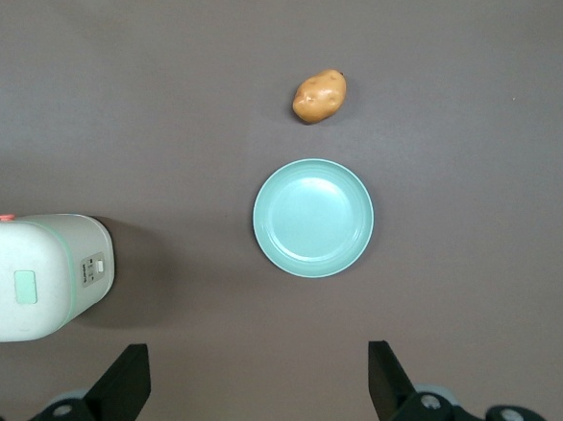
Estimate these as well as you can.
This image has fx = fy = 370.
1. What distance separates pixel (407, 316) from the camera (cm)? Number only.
64.1
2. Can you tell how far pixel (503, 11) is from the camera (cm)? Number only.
58.9
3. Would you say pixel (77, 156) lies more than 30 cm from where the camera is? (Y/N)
Y
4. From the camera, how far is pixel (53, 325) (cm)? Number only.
49.3
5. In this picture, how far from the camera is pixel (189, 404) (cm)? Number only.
67.6
